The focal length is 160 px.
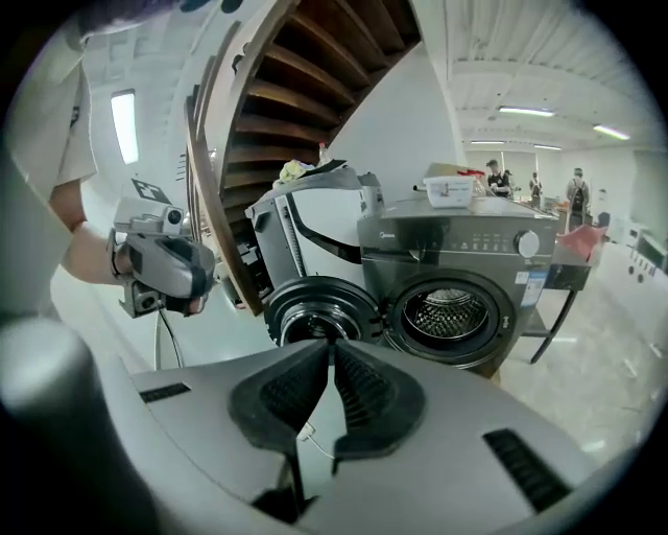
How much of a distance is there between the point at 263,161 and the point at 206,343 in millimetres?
1918

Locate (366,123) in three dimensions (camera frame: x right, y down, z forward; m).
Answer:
(0.346, -1.505, 1.341)

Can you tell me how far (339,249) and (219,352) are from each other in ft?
4.820

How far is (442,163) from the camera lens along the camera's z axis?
1.215m

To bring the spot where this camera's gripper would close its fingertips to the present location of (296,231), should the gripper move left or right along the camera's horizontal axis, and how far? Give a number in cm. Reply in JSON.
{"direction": "left", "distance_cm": 18.2}

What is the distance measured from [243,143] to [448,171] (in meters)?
1.866

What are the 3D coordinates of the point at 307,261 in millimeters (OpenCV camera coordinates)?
(-143, -15, 825)

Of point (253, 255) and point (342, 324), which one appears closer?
point (342, 324)

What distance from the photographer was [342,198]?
0.700 metres

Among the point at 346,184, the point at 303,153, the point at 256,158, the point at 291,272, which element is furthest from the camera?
the point at 303,153

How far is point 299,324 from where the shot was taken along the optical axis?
20.46 inches

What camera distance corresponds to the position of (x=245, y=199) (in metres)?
1.498

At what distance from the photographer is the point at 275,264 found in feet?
3.075

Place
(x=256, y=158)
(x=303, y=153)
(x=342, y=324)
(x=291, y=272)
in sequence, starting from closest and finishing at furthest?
(x=342, y=324) < (x=291, y=272) < (x=256, y=158) < (x=303, y=153)

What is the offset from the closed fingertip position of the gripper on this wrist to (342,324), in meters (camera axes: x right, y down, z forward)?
(0.036, 0.153, 0.416)

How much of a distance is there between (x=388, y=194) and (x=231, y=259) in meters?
1.746

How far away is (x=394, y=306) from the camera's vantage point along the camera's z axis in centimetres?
55.6

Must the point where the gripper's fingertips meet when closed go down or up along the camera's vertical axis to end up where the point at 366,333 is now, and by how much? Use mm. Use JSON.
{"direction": "down", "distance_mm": 214}

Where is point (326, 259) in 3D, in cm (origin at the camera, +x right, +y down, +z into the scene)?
(-4.2, -2.5, 79.3)

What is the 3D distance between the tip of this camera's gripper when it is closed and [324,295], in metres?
0.412

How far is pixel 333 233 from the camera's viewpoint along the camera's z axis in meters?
0.743

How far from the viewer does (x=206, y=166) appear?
1024mm

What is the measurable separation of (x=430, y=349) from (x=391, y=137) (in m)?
1.829

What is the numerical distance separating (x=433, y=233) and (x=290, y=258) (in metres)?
0.703

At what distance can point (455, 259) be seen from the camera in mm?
356

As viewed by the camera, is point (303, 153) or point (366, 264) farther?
point (303, 153)

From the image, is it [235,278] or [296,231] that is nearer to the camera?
[296,231]
